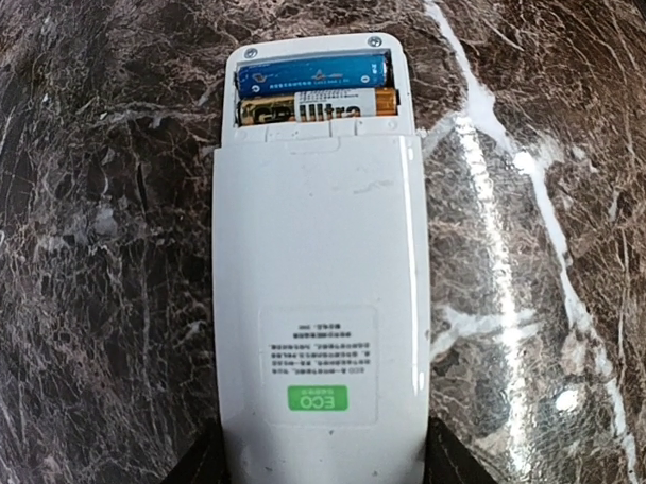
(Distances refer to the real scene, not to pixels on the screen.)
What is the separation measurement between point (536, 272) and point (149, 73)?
0.152 m

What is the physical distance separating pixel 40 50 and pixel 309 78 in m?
0.154

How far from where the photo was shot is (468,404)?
9.5 centimetres

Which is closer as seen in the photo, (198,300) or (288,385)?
(288,385)

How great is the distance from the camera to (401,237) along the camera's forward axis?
85 millimetres

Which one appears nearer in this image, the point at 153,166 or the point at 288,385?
the point at 288,385

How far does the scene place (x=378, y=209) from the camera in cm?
8.6

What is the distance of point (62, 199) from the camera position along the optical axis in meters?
0.116

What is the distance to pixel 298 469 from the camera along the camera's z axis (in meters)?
0.081

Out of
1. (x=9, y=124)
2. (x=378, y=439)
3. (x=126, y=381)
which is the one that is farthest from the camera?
(x=9, y=124)

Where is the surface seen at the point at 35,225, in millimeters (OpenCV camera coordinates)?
(-117, -7, 117)

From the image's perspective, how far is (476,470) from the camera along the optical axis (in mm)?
70

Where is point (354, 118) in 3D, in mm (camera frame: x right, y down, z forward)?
(8, -32, 90)

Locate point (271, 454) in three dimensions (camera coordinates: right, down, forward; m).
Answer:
(-0.013, 0.055, 0.082)

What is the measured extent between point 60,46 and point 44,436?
0.180 metres

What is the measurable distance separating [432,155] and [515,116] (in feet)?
0.111

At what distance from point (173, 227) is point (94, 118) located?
0.205 ft

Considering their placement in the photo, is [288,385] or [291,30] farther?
[291,30]

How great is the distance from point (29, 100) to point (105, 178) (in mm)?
78

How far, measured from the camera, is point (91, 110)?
0.393 feet

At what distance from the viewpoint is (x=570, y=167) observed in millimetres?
100

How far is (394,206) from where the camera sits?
0.086 metres

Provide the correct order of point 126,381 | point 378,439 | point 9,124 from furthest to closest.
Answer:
1. point 9,124
2. point 126,381
3. point 378,439
